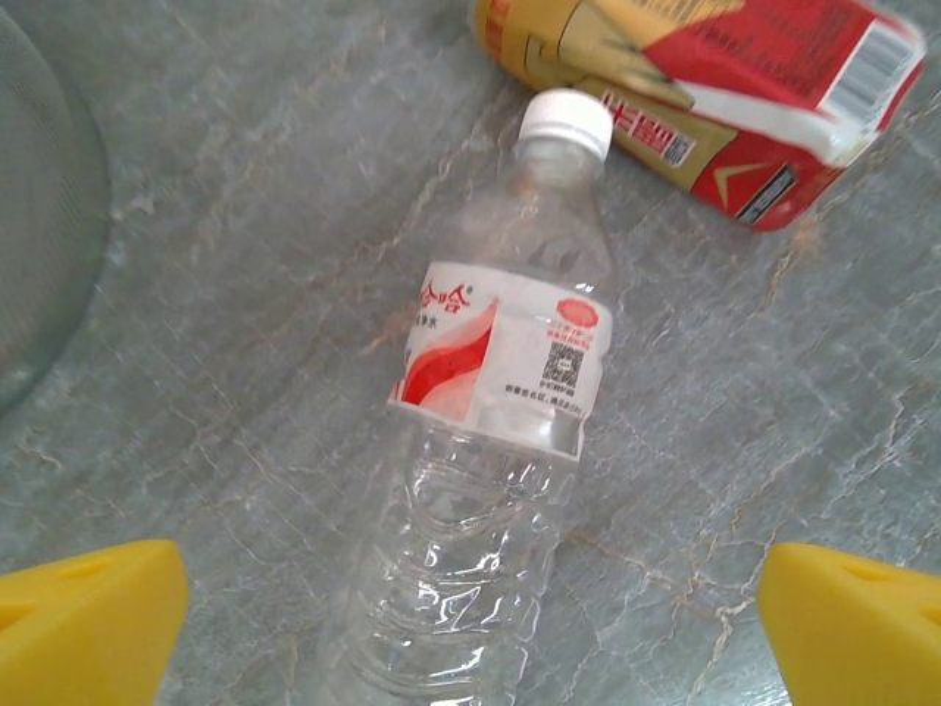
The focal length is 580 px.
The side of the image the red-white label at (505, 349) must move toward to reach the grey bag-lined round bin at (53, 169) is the left.
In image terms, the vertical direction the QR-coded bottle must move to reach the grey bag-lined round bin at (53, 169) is up.
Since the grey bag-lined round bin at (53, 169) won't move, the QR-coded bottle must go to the left in the image to meet it.
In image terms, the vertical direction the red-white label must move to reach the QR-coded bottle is down.
